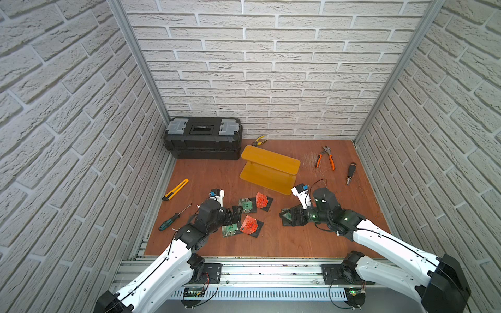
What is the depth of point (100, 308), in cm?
41.0
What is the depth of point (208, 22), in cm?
76.2
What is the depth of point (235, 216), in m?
0.73
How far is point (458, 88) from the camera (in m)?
0.63
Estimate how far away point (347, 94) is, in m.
1.02
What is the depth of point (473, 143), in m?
0.58
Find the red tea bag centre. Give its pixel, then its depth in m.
(262, 199), 0.963 m
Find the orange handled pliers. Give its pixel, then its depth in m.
(326, 150), 1.167 m
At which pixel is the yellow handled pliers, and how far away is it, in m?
(256, 143), 1.212 m
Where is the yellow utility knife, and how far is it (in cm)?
(168, 196), 95.5 cm
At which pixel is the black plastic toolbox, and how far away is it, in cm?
(193, 137), 100.7 cm
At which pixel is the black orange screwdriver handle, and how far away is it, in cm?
(352, 168), 107.8 cm
